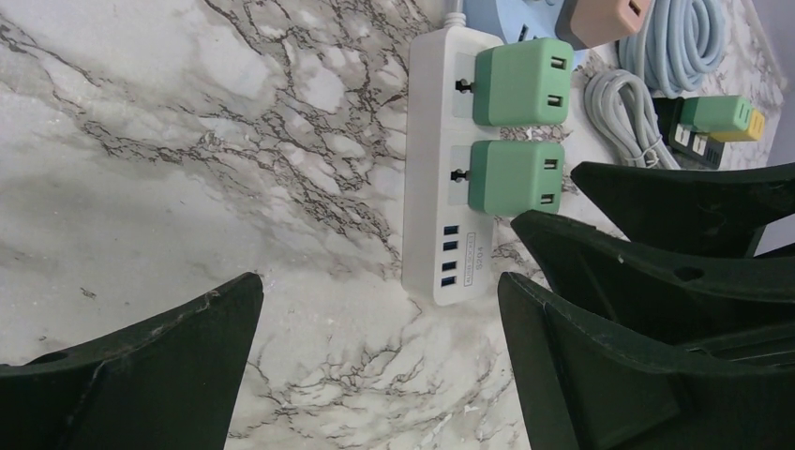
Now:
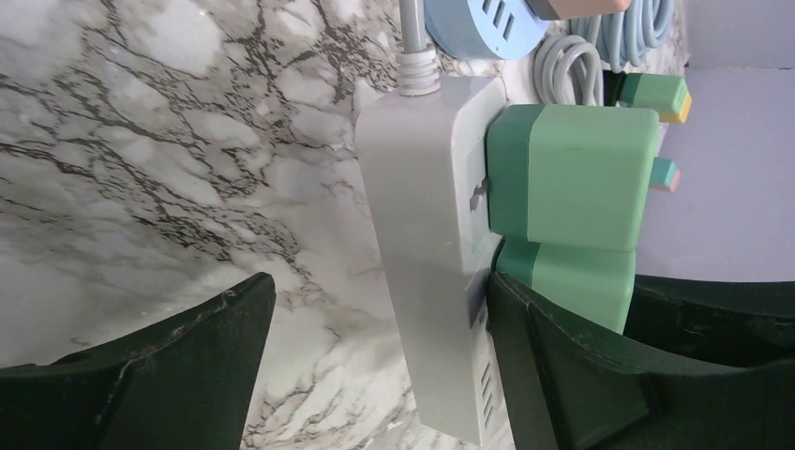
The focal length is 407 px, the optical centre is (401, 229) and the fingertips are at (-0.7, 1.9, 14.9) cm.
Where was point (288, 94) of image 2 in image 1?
[384, 123]
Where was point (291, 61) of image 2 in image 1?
[385, 101]
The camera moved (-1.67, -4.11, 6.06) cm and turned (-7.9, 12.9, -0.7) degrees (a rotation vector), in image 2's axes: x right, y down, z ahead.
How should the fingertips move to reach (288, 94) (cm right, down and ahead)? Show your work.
In image 1: (384, 123)
Lens distortion: small
Corrected for the turn = (384, 123) rotated by (7.9, -12.9, 0.7) degrees = (288, 54)
Shift in y = 54 - 94 = -40 px
Pixels from centre = 54 - 229 = -175 px
Depth = (focal length × move down - pixels from centre × move ahead) / shift = (407 × (-4.11) - (-175) × 6.06) / (-40) = (-1672.77 - (-1060.5)) / (-40) = -612.27 / (-40) = 15.3 cm
Right of the camera = (x - centre x) × depth / focal length = (288 - 401) × 15.3 / 407 = -4.2 cm
Down from the camera = (y - centre y) × depth / focal length = (94 - 229) × 15.3 / 407 = -5.1 cm
From the fingertips = (right, down, depth) - fingertips = (-4.2, -5.1, 15.3) - (-0.7, 1.9, 14.9) = (-3.5, -7.0, 0.4) cm
If I closed now, would that point be between the fingertips? no
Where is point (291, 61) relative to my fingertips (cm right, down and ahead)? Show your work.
In image 1: (385, 101)
Lens distortion: small
Corrected for the turn = (385, 101) rotated by (7.9, -12.9, 0.7) degrees = (289, 29)
Shift in y = 29 - 61 = -32 px
Pixels from centre = 29 - 229 = -200 px
Depth = (focal length × move down - pixels from centre × move ahead) / shift = (407 × (-4.11) - (-200) × 6.06) / (-32) = (-1672.77 - (-1212)) / (-32) = -460.77 / (-32) = 14.4 cm
Right of the camera = (x - centre x) × depth / focal length = (291 - 401) × 14.4 / 407 = -3.9 cm
Down from the camera = (y - centre y) × depth / focal length = (61 - 229) × 14.4 / 407 = -5.9 cm
From the fingertips = (right, down, depth) - fingertips = (-3.9, -5.9, 14.4) - (-0.7, 1.9, 14.9) = (-3.2, -7.8, -0.5) cm
If I closed now, would that point be between the fingertips? no
